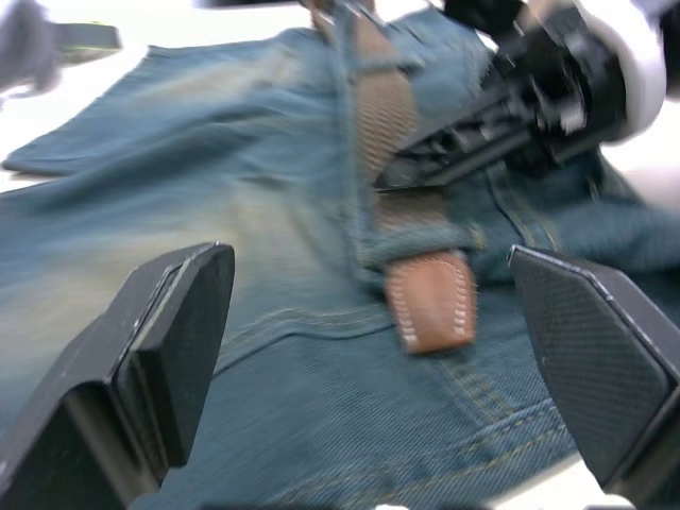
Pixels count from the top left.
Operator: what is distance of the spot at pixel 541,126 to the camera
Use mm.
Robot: That's 181mm.
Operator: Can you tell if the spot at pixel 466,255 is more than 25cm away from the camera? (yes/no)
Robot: no
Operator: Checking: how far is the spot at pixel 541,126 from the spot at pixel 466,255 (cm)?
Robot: ~6.5cm
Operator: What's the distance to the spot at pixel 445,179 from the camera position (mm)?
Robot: Maybe 197mm.
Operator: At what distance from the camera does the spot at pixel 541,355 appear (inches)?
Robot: The depth is 3.5in.
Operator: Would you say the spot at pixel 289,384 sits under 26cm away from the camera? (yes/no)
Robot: yes
